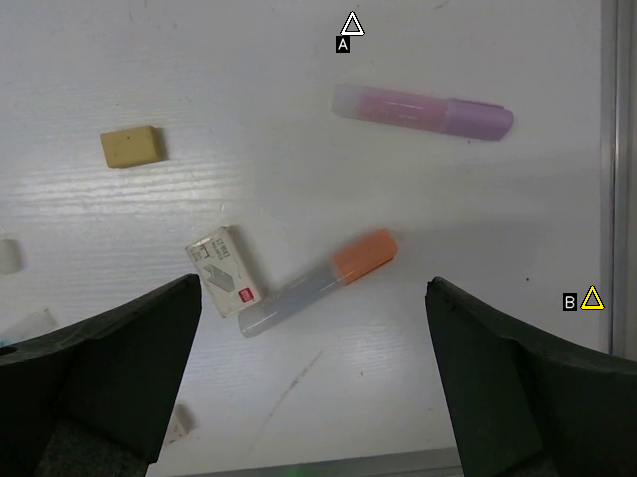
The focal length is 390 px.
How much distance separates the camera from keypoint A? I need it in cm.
Around 25.6 cm.
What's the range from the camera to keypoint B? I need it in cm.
Looks like 28.6 cm.
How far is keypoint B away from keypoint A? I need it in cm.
26.1 cm or so.
